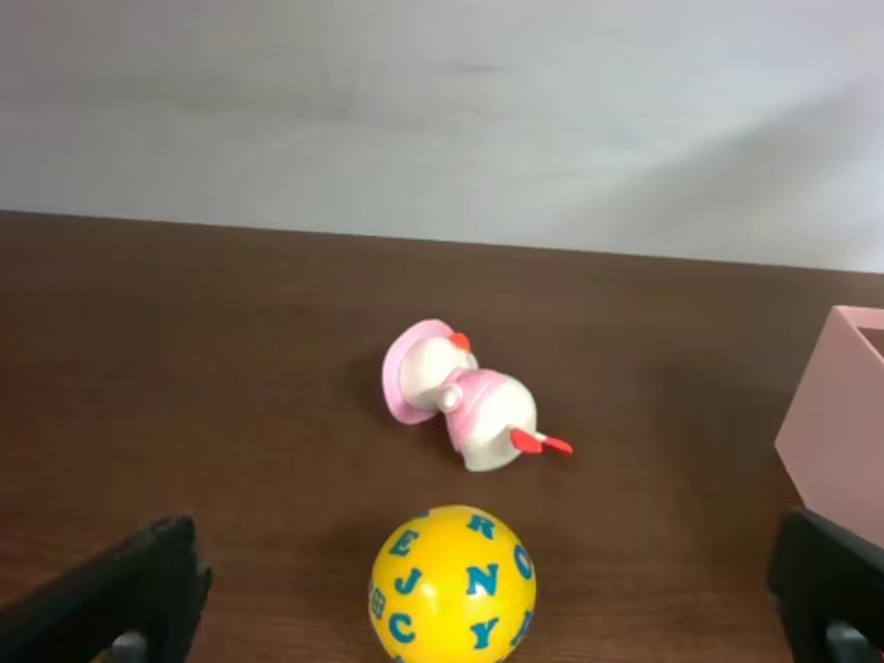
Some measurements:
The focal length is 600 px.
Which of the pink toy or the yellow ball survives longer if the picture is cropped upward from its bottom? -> The pink toy.
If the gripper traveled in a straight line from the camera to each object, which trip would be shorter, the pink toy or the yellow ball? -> The yellow ball.
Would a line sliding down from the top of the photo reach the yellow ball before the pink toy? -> No.
